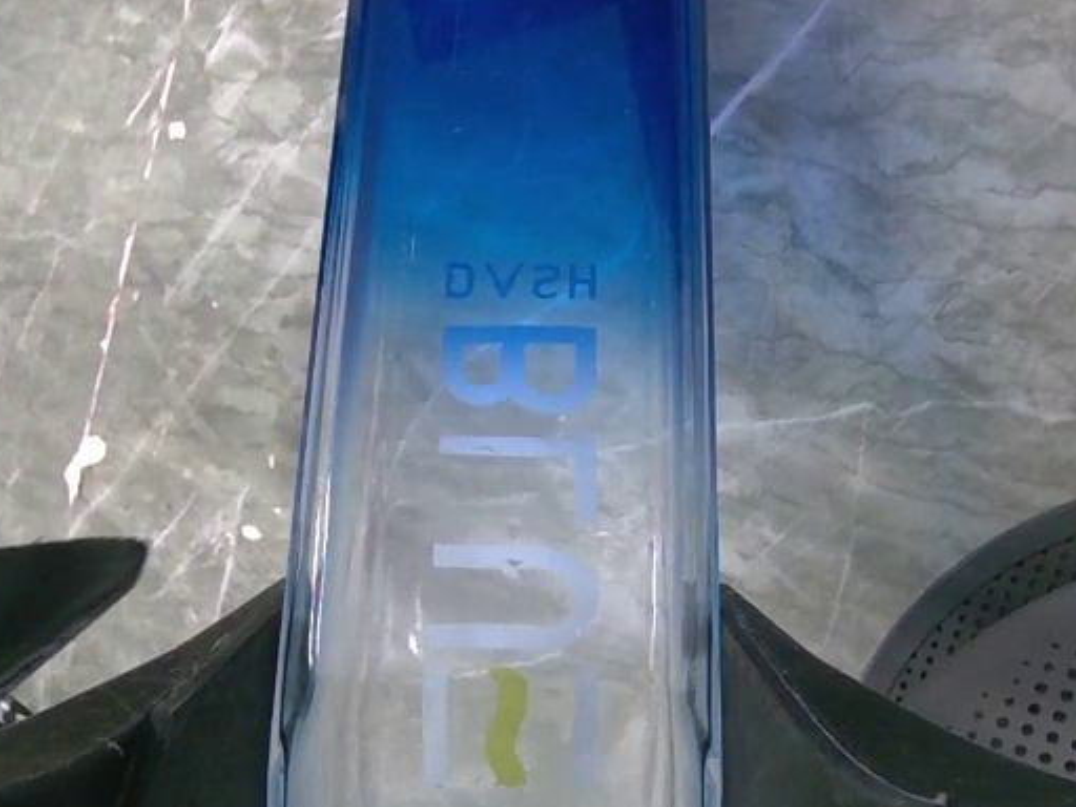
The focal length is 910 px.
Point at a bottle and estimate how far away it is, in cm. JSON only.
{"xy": [494, 736], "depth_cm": 11.4}
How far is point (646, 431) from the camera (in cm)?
12.1
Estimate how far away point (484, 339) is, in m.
0.124
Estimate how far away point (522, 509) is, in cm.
12.0
